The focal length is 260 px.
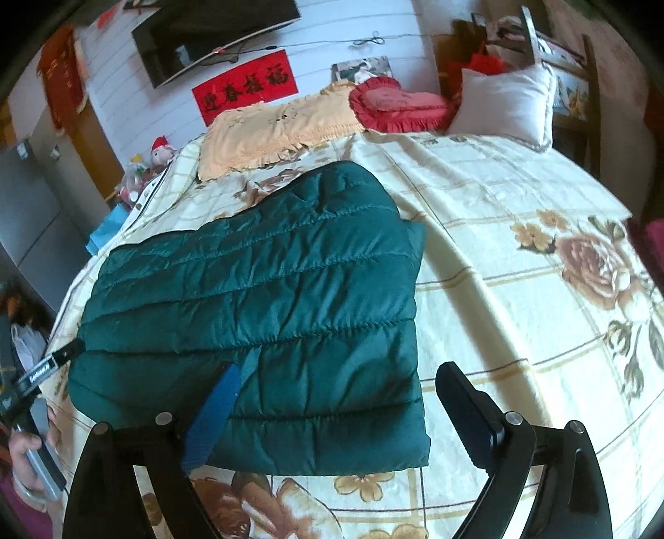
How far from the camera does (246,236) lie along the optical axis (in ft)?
0.672

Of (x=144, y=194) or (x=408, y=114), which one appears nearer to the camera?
(x=408, y=114)

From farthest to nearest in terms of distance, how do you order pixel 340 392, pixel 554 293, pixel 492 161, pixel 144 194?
pixel 144 194, pixel 492 161, pixel 554 293, pixel 340 392

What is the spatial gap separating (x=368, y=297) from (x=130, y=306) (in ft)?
0.712

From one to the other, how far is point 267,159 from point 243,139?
0.144 metres

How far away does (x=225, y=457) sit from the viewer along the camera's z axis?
13.0cm

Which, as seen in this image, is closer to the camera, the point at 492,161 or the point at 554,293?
the point at 554,293

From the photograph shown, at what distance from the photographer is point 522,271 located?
212mm

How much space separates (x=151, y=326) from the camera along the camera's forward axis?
0.553 ft

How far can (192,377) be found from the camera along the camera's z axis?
14.4 centimetres

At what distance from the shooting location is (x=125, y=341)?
0.545 feet

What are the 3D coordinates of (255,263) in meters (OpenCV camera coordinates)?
(-0.058, -0.023, 0.179)

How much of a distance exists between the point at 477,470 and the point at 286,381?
142 mm

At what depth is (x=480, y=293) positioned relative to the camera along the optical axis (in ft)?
0.645

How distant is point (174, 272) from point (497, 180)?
0.458m

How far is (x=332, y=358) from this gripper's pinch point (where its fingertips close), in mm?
8

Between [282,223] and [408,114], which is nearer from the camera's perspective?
[282,223]

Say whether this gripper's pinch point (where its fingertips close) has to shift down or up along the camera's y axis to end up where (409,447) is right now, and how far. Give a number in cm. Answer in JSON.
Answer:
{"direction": "down", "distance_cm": 4.7}

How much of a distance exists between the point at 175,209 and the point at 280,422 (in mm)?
744

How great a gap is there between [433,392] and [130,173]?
144.2cm

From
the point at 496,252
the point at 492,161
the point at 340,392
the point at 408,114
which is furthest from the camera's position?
the point at 408,114

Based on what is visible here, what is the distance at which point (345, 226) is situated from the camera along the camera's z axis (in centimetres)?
18.1

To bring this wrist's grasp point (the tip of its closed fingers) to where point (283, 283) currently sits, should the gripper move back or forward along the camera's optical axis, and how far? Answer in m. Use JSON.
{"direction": "forward", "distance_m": 0.035}

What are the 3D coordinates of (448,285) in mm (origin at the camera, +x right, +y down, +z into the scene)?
(108, -8, 225)

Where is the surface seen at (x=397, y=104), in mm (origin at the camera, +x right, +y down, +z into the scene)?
(211, -640, 665)

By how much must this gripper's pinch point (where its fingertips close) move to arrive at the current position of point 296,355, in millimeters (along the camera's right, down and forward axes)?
(-23, -2, 12)

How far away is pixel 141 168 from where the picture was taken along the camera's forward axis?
34.83 inches
